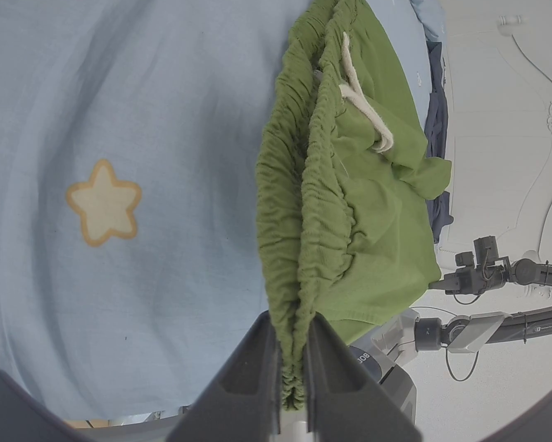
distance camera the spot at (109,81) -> 7.4 cm.
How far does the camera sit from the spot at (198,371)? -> 12.8 cm.
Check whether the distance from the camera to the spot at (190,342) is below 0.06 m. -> No.
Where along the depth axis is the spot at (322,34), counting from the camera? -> 13.3 cm.
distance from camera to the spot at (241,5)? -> 10.6 cm.
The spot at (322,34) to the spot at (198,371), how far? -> 26.8 cm.
